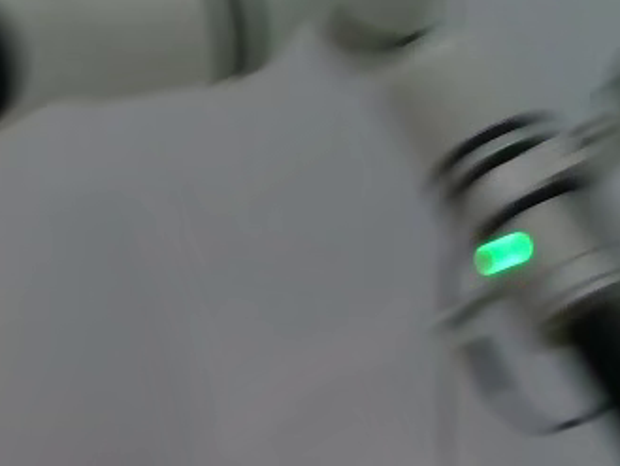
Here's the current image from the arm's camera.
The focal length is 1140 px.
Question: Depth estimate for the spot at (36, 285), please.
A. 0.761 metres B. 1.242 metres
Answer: A

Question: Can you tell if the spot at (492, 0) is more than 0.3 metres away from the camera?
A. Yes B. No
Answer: A

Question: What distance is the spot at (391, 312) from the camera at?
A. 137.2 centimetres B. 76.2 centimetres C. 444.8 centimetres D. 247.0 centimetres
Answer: B

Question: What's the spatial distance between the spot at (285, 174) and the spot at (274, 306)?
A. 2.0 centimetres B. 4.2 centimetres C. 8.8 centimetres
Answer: C

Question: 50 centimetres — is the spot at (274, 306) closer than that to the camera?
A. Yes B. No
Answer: B

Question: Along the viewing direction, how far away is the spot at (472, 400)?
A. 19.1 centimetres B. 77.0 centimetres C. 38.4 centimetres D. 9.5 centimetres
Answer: B

